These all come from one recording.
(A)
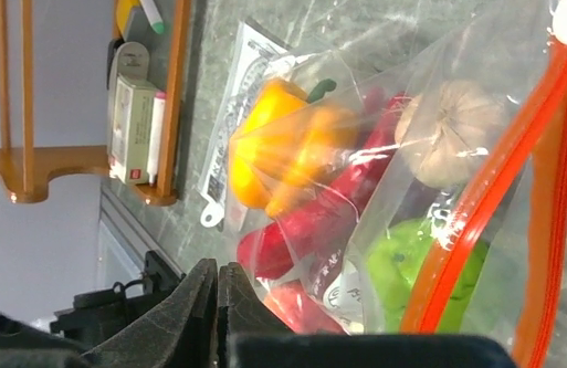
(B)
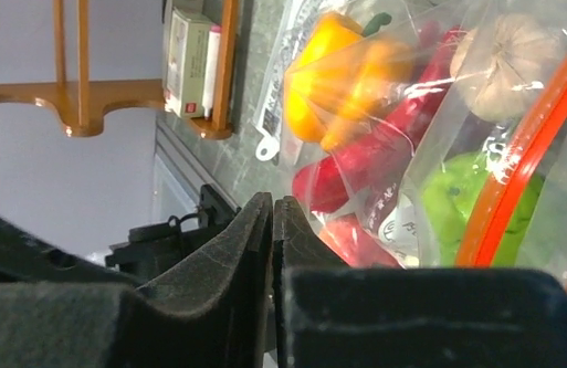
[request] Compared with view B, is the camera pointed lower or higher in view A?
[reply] higher
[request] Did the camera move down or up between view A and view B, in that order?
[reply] down
